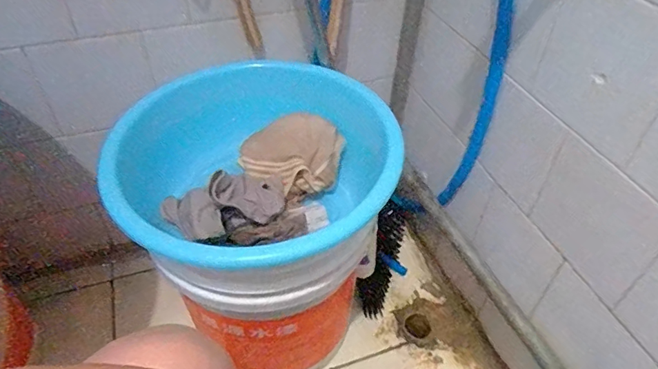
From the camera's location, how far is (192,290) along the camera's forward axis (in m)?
0.51

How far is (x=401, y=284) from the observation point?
0.91 metres

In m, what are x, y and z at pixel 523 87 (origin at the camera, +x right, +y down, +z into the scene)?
(0.239, -0.120, 0.574)

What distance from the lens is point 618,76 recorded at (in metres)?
0.46

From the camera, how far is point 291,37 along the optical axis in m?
0.75

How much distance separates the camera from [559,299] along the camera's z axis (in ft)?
1.97

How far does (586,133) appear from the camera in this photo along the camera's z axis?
513 millimetres

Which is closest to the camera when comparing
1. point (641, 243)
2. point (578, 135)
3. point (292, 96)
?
point (641, 243)

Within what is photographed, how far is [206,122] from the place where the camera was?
2.106 feet

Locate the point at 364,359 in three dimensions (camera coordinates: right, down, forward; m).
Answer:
(0.061, 0.300, 0.805)

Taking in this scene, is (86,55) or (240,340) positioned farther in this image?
(86,55)

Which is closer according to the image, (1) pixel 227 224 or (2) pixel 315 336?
(1) pixel 227 224

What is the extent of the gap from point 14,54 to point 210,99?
26.8 cm

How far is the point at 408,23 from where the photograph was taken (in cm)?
76.2

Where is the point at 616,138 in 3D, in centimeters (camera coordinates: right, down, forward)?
(29.3, -4.7, 47.8)

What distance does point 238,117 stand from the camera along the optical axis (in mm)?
662

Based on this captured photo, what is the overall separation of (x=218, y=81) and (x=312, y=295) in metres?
0.31

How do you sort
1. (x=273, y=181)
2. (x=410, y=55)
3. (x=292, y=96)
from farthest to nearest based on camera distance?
(x=410, y=55) > (x=292, y=96) > (x=273, y=181)

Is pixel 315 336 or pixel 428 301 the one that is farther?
pixel 428 301

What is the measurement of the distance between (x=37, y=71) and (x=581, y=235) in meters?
0.77

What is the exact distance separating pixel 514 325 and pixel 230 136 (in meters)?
0.47

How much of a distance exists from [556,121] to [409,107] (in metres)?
0.32

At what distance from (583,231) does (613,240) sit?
4.3 centimetres
